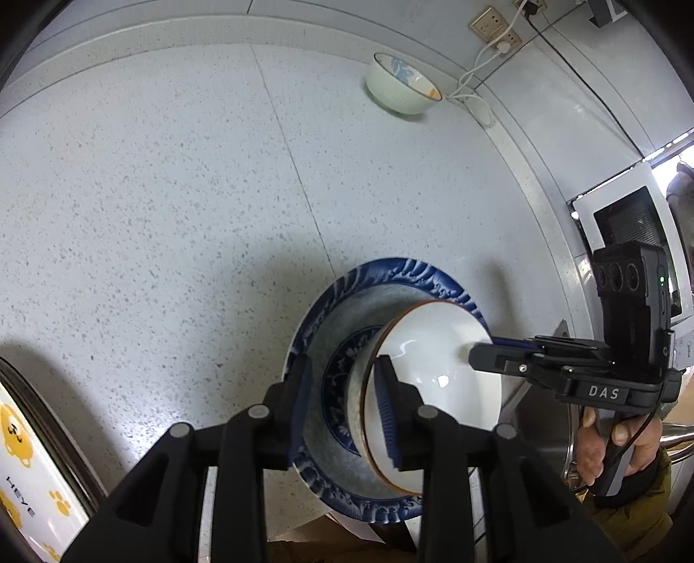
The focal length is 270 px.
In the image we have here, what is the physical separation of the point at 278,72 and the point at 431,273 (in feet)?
1.050

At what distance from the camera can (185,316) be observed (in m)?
0.148

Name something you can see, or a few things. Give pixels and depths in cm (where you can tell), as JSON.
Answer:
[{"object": "pale green bowl", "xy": [399, 87], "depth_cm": 27.5}, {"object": "blue patterned plate", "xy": [390, 269], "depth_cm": 17.2}, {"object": "microwave", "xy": [628, 216]}]

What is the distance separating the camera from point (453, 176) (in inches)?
13.27

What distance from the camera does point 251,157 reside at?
20.2 cm

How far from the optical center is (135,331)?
130 millimetres

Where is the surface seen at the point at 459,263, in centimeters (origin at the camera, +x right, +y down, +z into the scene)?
(13.0, -3.2, 27.8)

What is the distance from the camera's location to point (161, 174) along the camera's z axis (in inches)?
6.38

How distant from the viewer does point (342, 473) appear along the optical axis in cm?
14.6

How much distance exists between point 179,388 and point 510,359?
23.1 centimetres

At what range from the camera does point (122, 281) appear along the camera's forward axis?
0.133 m

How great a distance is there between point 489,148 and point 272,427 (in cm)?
65.4

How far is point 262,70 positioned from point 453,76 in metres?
0.484

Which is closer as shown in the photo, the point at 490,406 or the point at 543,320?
the point at 490,406

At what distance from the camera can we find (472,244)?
0.994 ft

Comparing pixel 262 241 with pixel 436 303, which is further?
pixel 262 241

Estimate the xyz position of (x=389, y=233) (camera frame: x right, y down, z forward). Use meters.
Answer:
(0.043, -0.055, 0.243)

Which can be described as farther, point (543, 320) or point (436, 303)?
point (543, 320)
